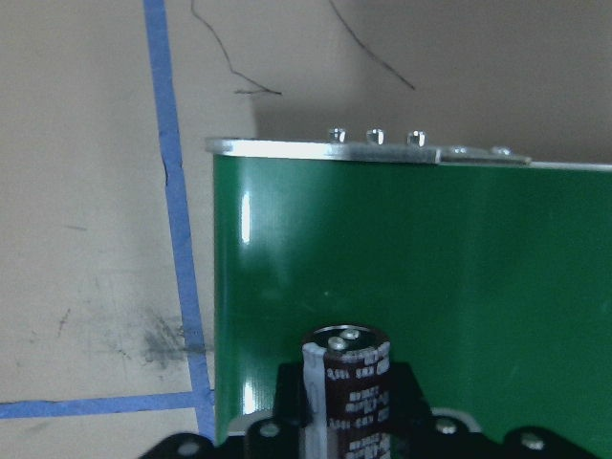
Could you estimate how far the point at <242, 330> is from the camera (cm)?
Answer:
approx. 16.4 centimeters
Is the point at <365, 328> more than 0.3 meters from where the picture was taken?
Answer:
no
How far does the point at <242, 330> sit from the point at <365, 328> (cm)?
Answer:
approx. 4.6 centimeters
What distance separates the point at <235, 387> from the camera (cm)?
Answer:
approx. 17.0 centimeters
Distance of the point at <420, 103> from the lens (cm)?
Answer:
approx. 21.8 centimeters
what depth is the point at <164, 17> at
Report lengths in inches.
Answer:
approx. 8.2 inches
